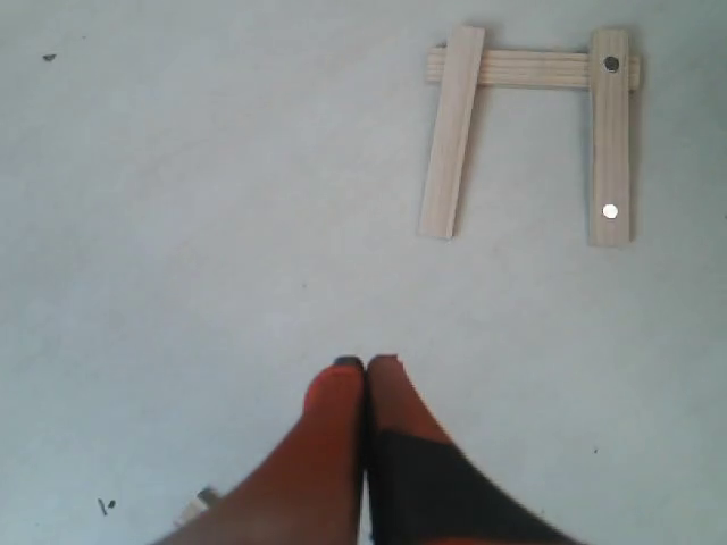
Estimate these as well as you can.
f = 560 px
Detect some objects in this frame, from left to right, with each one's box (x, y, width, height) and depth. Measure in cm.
- wooden strip: [419, 26, 66, 212], 28.8 cm
- wooden strip: [426, 48, 215, 43], 29.3 cm
- wooden strip: [590, 30, 40, 216], 29.0 cm
- black screw: [603, 56, 17, 17], 29.0 cm

